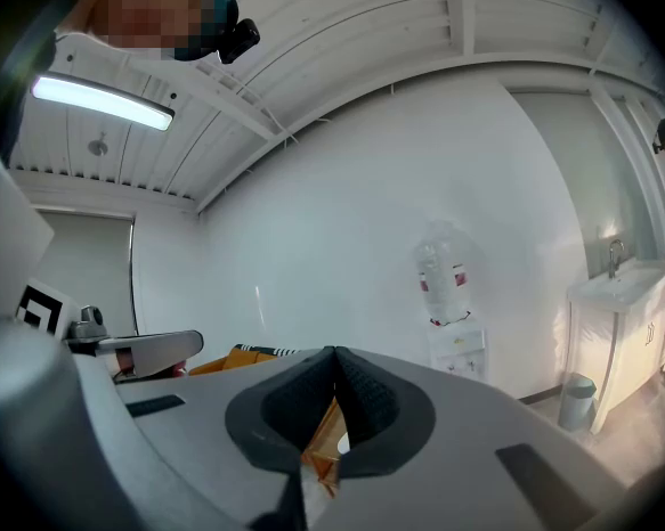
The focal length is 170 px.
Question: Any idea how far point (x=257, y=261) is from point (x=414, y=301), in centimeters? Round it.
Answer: 155

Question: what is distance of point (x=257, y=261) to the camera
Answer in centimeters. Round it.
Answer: 177

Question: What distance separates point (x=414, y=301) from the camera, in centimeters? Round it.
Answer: 106

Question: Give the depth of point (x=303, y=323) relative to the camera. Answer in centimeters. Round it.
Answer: 147

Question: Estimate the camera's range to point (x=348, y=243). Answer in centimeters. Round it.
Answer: 129

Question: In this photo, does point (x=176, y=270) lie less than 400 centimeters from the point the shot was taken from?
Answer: Yes.

